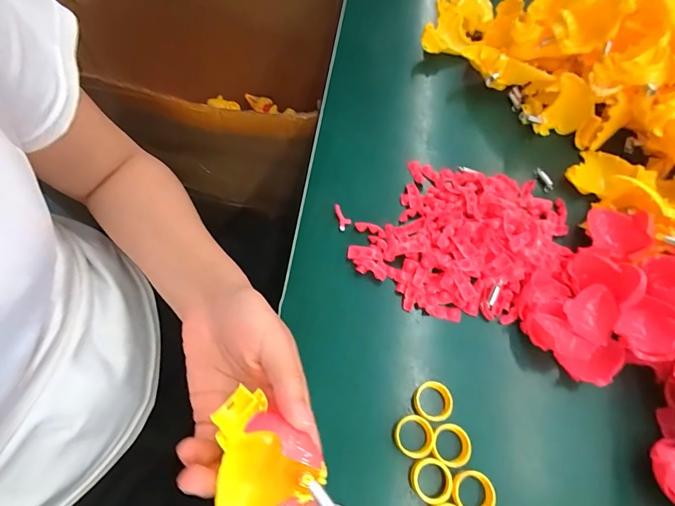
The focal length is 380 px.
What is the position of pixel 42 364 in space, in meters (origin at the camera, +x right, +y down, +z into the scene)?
(-0.214, 0.081, 0.272)

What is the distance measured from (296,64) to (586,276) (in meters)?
0.74

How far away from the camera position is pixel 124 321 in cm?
34.5

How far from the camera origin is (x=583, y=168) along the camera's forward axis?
0.37 m

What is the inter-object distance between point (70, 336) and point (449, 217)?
0.33 meters

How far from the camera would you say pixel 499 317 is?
306 millimetres

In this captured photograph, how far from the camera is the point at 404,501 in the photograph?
0.25 m

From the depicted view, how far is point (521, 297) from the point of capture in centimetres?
30.4

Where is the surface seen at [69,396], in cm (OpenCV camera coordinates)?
(-21.0, 11.3, 29.5)

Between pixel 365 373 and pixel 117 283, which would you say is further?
pixel 117 283

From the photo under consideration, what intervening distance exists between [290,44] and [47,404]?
0.76m

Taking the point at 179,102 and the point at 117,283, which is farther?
the point at 179,102

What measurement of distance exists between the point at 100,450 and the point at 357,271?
263 millimetres

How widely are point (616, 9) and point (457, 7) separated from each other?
7.00 inches

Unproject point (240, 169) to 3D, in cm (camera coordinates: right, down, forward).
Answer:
(-13.5, -11.6, 52.2)

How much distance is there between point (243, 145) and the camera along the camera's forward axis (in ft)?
1.59

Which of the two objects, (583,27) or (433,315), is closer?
(433,315)

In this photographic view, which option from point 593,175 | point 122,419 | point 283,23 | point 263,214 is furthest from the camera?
point 283,23

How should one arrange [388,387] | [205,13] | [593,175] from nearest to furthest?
[388,387], [593,175], [205,13]

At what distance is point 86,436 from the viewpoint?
0.30 m

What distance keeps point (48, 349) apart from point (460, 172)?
37.4 cm

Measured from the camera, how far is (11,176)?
0.702ft

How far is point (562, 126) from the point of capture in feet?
1.29
